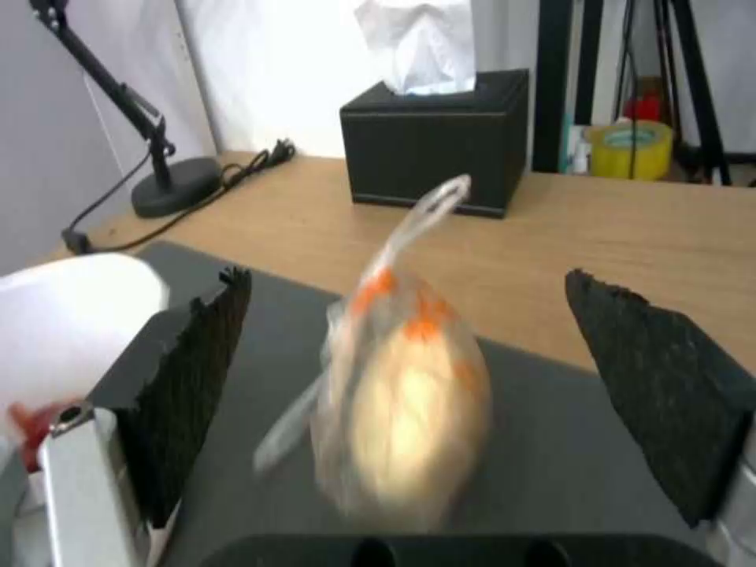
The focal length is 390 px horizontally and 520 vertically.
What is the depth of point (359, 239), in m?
0.454
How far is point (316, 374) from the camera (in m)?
0.312
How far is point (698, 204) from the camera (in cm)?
39.4
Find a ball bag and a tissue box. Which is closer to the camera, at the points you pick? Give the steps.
Ball bag: at (405, 416), depth ≈ 19.5 cm
Tissue box: at (438, 143), depth ≈ 42.7 cm
Comparison: 19.5 < 42.7
Closer to the camera: ball bag
